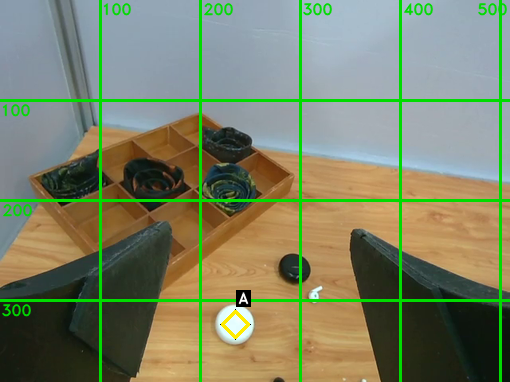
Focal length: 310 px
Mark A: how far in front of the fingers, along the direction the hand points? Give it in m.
0.042
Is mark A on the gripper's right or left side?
left
